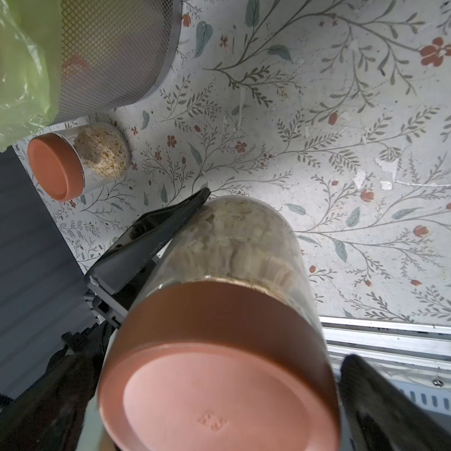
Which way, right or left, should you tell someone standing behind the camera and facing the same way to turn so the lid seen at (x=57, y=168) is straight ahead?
left
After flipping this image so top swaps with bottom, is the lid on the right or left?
left
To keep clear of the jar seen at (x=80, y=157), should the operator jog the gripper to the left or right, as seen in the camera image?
right
